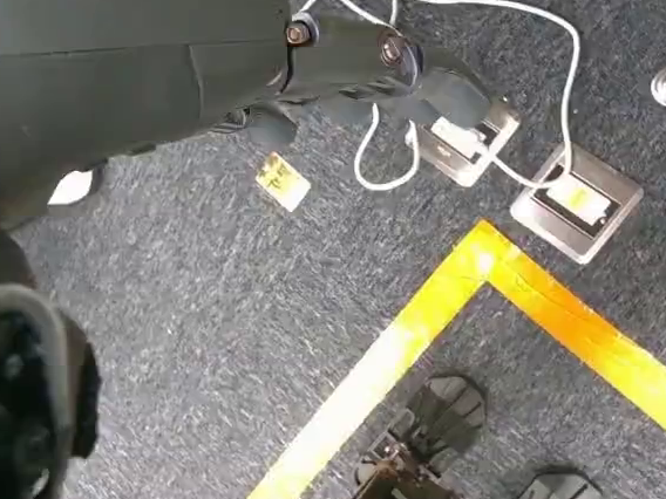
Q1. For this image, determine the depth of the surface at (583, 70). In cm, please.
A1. approx. 41.0 centimeters

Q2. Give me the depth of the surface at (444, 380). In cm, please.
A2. approx. 45.6 centimeters

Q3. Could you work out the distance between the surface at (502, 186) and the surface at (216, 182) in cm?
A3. approx. 29.7 centimeters

